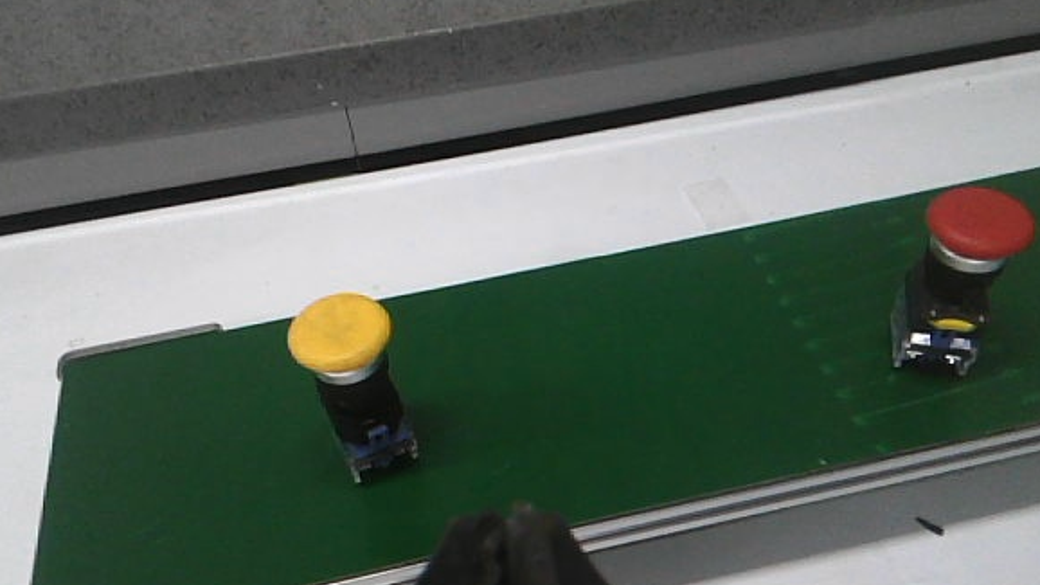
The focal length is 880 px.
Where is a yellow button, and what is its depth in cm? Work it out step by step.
Position in the image: (340, 333)
Edge pixels: (288, 333), (391, 333)
Apparent span = 391 − 288 = 103 px
Real span ≈ 3.6 cm
Distance from the camera = focal length × real span ÷ apparent span = 880 × 3.6 ÷ 103 = 30.8 cm
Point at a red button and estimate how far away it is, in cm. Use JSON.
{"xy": [979, 222], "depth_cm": 34.4}
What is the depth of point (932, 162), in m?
0.588
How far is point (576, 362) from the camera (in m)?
0.403
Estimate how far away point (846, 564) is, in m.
0.405
